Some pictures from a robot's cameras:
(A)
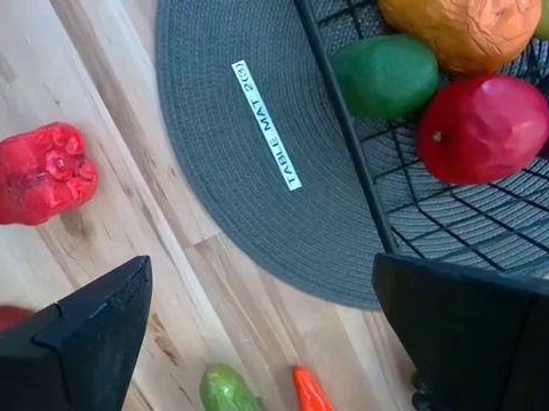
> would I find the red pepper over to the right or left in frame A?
Left.
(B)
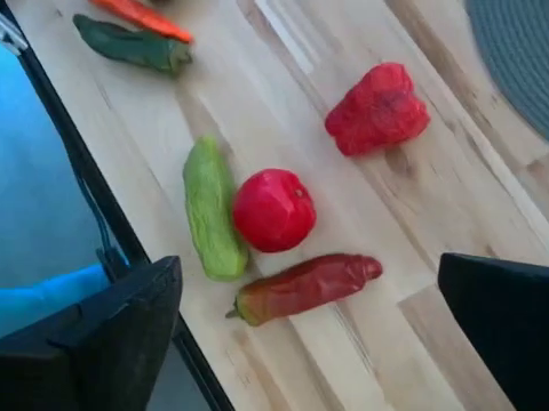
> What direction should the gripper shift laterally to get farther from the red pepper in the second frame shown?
Left.
